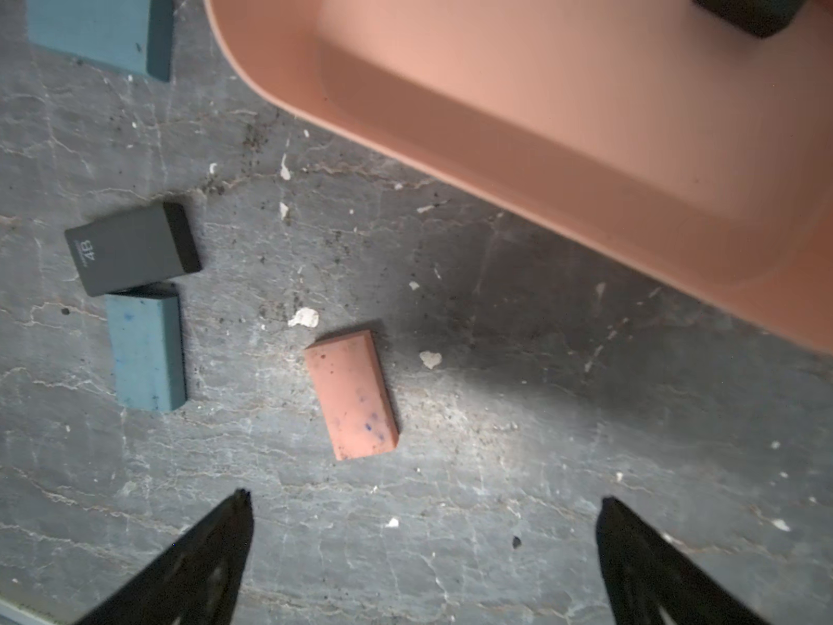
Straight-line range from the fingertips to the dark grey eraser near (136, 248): 13.8 centimetres.
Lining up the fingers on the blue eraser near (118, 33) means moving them 10.6 centimetres left and 11.4 centimetres up.
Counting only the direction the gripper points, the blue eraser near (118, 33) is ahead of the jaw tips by 8.1 centimetres.
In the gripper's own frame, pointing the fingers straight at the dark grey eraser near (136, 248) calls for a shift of 11.2 centimetres left and 4.9 centimetres up.
